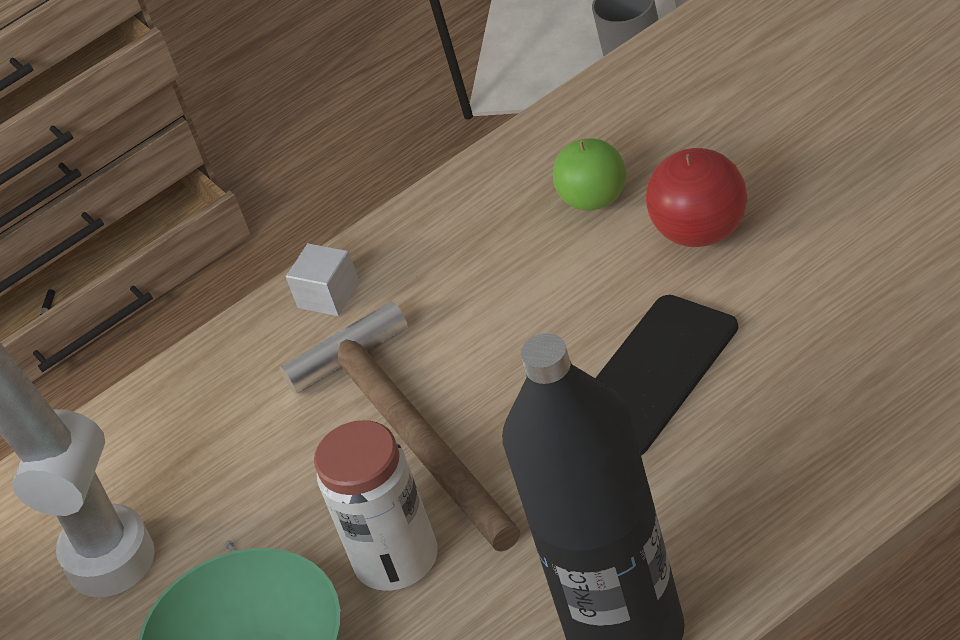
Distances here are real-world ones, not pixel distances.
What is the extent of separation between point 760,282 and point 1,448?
1370 mm

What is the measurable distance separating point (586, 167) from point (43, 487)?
1.784 feet

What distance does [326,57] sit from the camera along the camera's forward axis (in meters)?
3.502

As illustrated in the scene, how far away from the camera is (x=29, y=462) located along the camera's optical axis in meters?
1.862

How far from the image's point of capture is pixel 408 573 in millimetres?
1884

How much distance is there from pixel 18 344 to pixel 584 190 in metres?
1.229

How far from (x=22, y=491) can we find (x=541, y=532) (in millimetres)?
430

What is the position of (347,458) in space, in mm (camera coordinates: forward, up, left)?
(1823, -102, 98)

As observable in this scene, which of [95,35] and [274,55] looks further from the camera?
[274,55]

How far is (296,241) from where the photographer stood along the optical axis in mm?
3253

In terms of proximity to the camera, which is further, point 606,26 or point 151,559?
point 606,26

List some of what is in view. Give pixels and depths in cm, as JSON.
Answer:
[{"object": "jar", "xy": [375, 505], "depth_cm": 182.2}, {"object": "hammer", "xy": [401, 414], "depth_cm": 199.0}]

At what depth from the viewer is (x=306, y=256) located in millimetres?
2118

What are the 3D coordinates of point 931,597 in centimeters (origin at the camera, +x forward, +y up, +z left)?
(265.1, -29.8, -48.4)

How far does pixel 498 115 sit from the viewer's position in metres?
3.337

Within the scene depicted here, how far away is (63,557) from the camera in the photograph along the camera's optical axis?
1950 millimetres

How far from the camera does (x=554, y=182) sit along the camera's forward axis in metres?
2.124

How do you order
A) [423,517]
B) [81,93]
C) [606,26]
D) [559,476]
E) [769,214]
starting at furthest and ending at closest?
[606,26]
[81,93]
[769,214]
[423,517]
[559,476]
